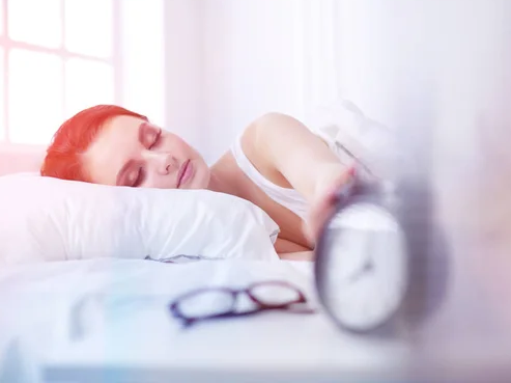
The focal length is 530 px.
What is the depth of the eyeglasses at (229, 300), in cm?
44.5
